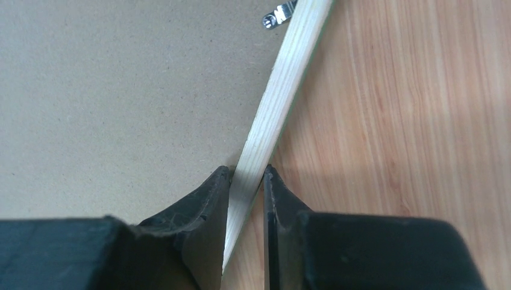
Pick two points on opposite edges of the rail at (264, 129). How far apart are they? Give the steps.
Real size ~ 1.5 cm
Edges: (252, 125), (279, 135)
Size in the image = sqrt((279 - 252)**2 + (135 - 125)**2) = 29 px
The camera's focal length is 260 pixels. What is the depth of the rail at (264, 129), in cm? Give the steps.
Depth = focal length * real size / size in the image = 260 * 1.5 / 29 = 13.4 cm
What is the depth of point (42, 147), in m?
0.18
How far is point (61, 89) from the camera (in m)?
0.17
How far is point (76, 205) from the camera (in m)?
0.19
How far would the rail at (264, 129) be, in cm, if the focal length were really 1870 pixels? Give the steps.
Depth = focal length * real size / size in the image = 1870 * 1.5 / 29 = 96.7 cm
